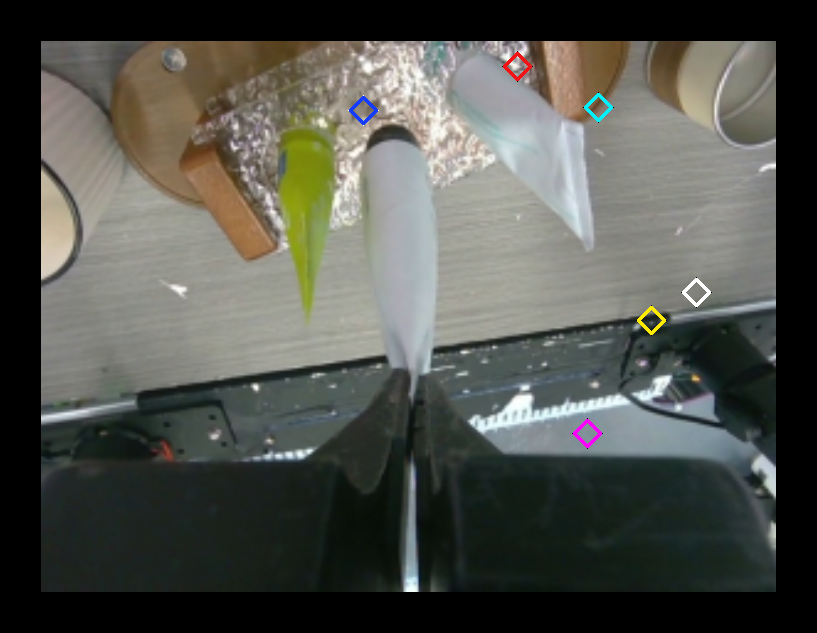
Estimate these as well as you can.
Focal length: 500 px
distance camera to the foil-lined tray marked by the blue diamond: 0.24 metres.
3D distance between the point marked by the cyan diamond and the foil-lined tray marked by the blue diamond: 0.18 metres.
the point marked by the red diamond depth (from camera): 0.23 metres.
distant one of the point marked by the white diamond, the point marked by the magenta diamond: The point marked by the magenta diamond.
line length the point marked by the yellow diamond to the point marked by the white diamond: 0.05 metres.
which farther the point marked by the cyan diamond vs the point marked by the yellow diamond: The point marked by the yellow diamond.
